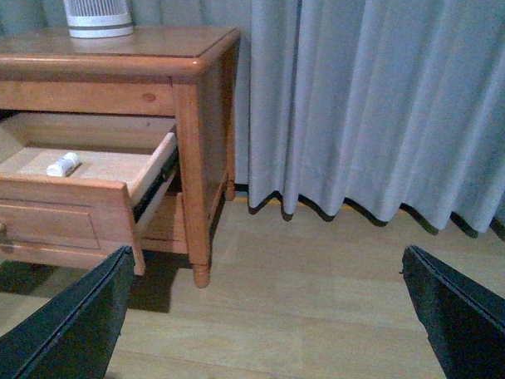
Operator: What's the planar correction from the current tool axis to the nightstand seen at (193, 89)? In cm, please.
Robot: Shift 7.8 centimeters left and 5.7 centimeters down.
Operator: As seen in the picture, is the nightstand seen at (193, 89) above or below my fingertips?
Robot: In the picture, the nightstand seen at (193, 89) is above the fingertips.
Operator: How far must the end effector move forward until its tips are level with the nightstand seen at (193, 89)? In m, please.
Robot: 0.427 meters or so.
